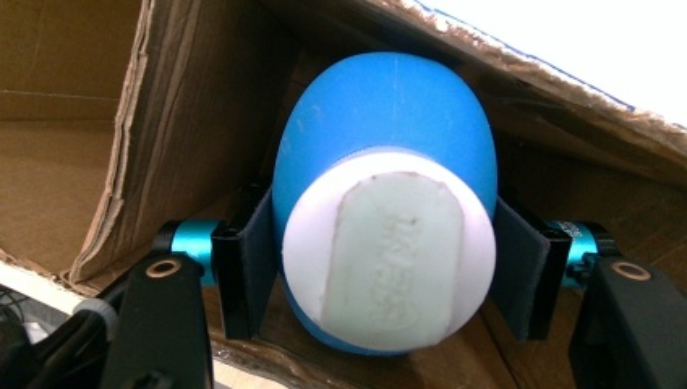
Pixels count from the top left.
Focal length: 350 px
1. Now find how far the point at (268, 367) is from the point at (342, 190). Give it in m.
0.056
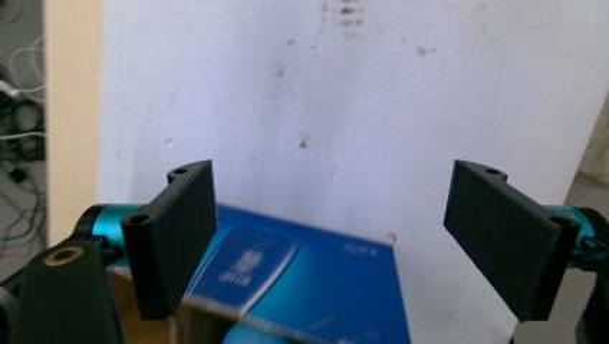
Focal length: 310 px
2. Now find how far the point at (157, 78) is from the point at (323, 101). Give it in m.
0.187
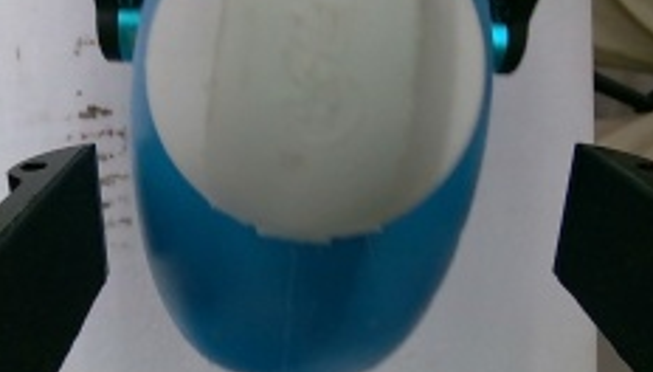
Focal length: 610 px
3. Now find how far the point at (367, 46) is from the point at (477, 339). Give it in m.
0.249
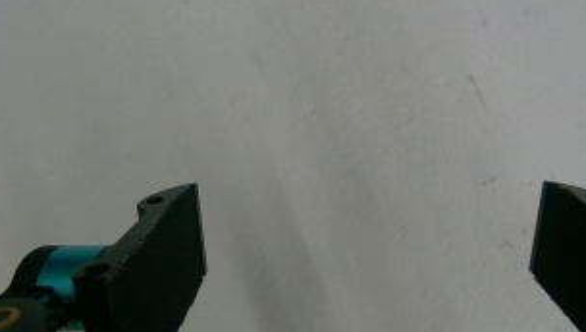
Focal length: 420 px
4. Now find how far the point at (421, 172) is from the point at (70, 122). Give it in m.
0.142
